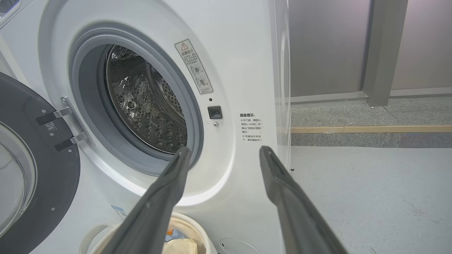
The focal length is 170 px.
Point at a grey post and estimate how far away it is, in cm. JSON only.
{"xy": [390, 9], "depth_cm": 76.0}
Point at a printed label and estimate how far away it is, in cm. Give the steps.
Location: (184, 47)
Opposite edges: (181, 41), (208, 92)
Span in the image = √((208 - 181)² + (92 - 41)²) = 58 px
Actual span ≈ 8.3 cm
Distance from the camera = focal length · actual span / span in the image = 170 · 8.3 / 58 = 24.3 cm
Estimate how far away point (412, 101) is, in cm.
91.8
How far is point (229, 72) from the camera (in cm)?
23.4
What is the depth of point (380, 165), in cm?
73.7
